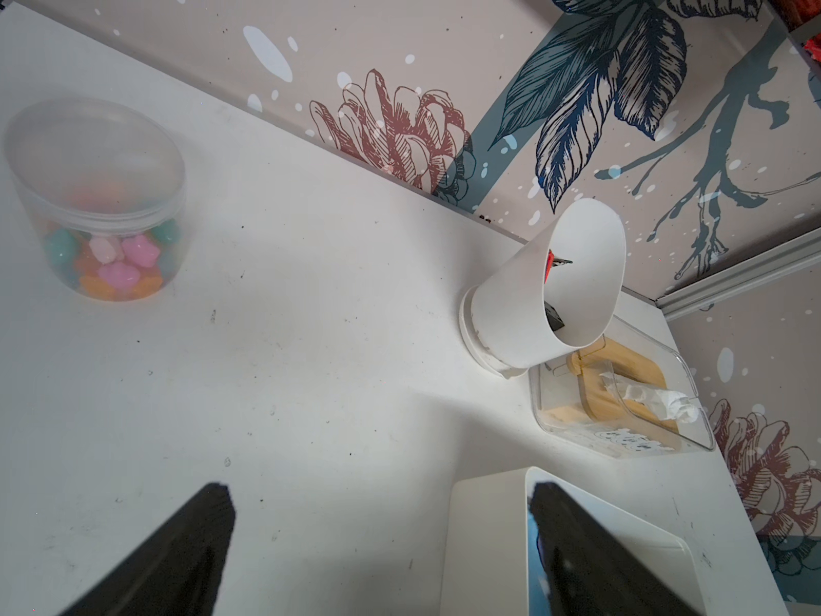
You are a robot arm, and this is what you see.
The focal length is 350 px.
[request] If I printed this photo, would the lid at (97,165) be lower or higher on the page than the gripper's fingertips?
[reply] higher
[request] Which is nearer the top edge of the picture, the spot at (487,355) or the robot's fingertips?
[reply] the spot at (487,355)
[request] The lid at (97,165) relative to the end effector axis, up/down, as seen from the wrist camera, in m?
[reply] up by 0.063 meters
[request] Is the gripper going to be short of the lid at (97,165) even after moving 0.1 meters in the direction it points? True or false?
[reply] true
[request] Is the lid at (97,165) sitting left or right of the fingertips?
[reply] left
